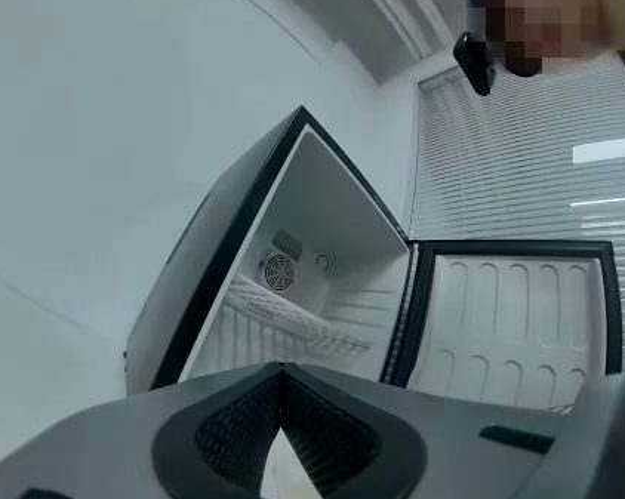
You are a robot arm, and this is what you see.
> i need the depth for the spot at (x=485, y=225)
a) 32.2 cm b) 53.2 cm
b
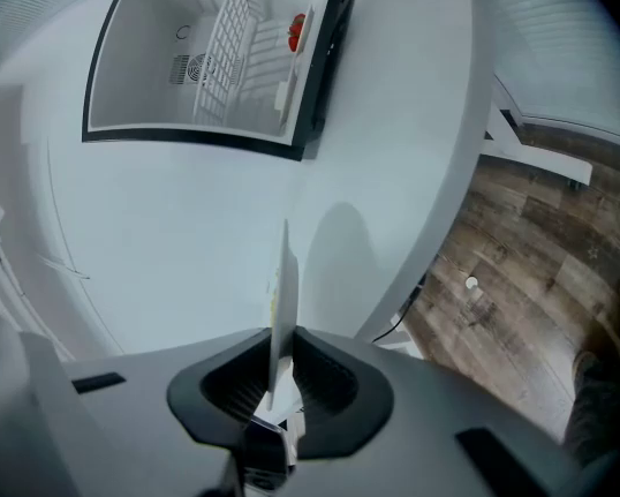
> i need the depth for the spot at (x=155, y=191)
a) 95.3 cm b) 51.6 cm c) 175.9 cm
b
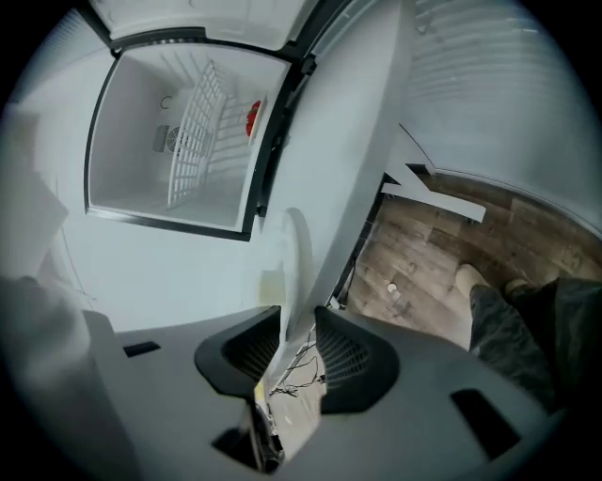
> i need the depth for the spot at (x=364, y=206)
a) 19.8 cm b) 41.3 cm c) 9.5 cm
c
